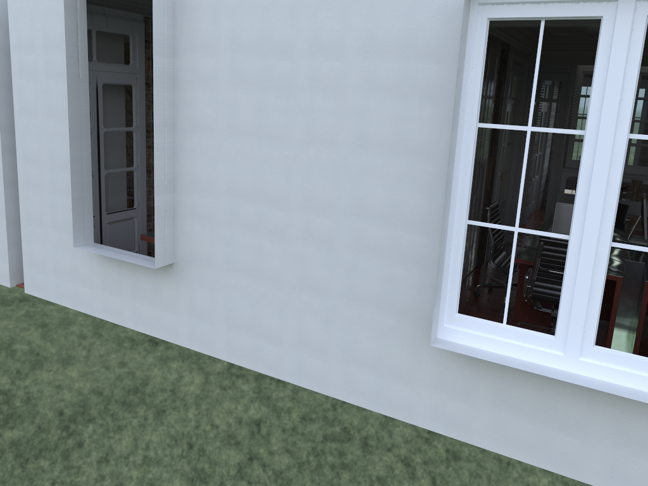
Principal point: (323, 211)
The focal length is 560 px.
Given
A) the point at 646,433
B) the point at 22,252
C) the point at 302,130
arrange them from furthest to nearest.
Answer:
the point at 22,252 → the point at 302,130 → the point at 646,433

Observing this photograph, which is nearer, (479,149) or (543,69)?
(479,149)

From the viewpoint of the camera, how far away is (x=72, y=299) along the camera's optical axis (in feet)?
17.1

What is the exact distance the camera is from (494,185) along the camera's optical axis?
724 cm

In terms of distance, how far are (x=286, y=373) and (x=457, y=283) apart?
5.13ft

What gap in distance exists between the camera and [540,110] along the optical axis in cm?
962

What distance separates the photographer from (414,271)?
3501mm

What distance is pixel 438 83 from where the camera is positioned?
3249 millimetres

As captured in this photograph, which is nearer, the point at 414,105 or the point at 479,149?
the point at 414,105

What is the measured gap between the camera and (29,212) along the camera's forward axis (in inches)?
210

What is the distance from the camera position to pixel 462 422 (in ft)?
11.5

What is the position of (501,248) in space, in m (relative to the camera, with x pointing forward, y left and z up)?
(6.22, -1.97, -0.41)

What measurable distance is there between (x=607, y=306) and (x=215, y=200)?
406 centimetres

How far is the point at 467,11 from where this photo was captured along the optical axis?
2.94 metres

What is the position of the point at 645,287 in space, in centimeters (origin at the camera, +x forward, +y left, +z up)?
(454, -260, -62)

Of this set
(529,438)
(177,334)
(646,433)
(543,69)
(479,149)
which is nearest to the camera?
(646,433)

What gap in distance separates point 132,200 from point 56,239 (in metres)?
4.79

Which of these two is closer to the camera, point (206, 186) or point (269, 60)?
point (269, 60)

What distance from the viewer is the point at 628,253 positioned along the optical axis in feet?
17.7

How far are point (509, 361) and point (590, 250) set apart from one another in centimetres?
75

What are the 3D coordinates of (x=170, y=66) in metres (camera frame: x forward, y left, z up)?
(4.16, 1.14, 1.08)

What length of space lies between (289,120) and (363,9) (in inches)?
33.8

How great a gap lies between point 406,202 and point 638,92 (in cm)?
602
